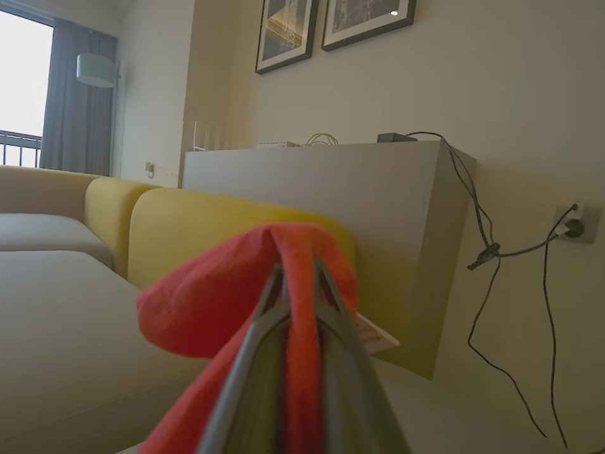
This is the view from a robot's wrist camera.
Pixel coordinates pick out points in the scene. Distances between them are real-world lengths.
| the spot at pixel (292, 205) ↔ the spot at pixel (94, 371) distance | 656 millimeters |
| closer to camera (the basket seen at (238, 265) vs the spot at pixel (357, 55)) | not in this picture |
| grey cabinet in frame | true |
